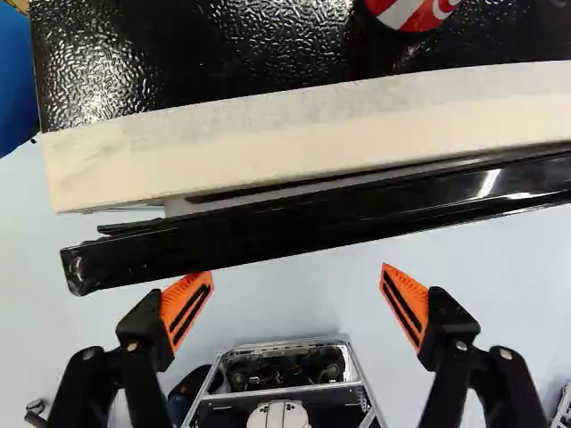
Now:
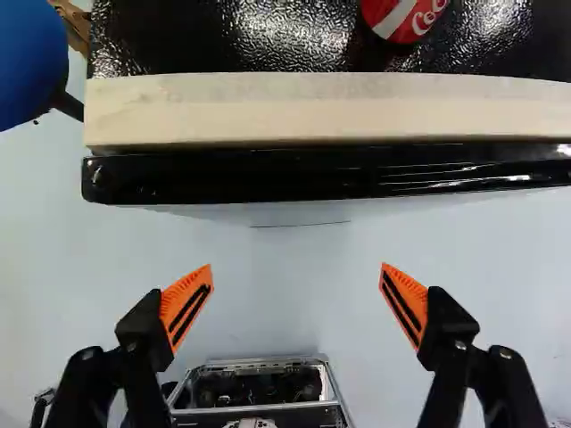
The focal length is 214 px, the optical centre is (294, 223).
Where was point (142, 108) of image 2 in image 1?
[107, 162]
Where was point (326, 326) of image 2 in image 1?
[345, 308]
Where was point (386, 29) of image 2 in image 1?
[396, 17]
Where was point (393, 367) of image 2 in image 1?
hidden
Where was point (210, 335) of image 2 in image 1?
[234, 322]
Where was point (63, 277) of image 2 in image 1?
hidden
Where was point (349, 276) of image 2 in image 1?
[366, 258]
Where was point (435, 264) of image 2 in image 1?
[458, 239]
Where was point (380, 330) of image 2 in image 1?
hidden
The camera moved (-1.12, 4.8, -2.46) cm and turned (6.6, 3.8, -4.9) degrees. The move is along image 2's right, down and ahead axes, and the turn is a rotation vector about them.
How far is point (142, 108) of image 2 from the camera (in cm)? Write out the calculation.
Same point in image 1: (107, 162)
Lens distortion: small
Corrected for the turn = (107, 162) rotated by (-6.6, -3.8, 4.9) degrees = (92, 168)
Parallax in y = 168 - 108 = 60 px
Pixels from centre = 168 - 223 = -55 px
Depth = (focal length * move down - pixels from centre * move ahead) / parallax = (214 * 4.8 - (-55) * (-2.46)) / 60 = (1027.2 - 135.3) / 60 = 891.9 / 60 = 14.9 cm
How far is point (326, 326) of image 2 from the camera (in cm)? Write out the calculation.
Same point in image 1: (345, 308)
Lens distortion: small
Corrected for the turn = (345, 308) rotated by (-6.6, -3.8, 4.9) degrees = (324, 340)
Parallax in y = 340 - 326 = 14 px
Pixels from centre = 340 - 223 = 117 px
Depth = (focal length * move down - pixels from centre * move ahead) / parallax = (214 * 4.8 - 117 * (-2.46)) / 14 = (1027.2 - (-287.82)) / 14 = 1315.02 / 14 = 93.9 cm
